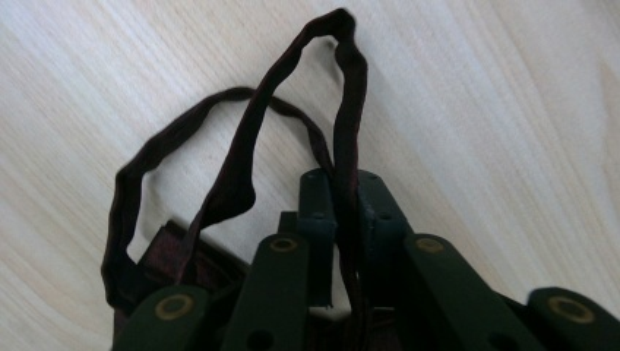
**Determine the distance from point (51, 236) to point (515, 277). I need it in m. Round it.**
0.18

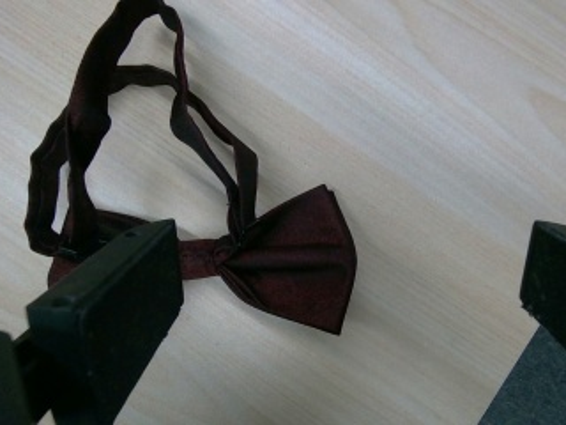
**Determine the distance from point (358, 406) to point (349, 324). I need it in m. Round it.**
0.04

